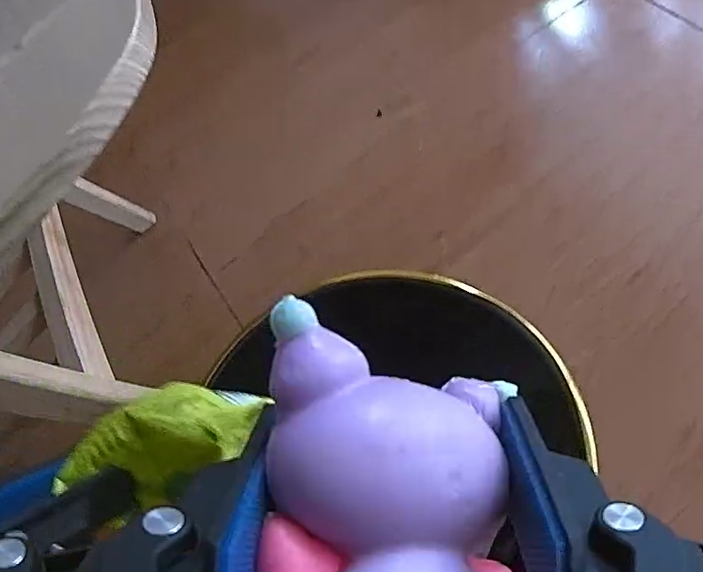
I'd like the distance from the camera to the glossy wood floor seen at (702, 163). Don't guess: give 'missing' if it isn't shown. around 577 mm
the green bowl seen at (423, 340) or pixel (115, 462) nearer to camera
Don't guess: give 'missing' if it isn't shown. missing
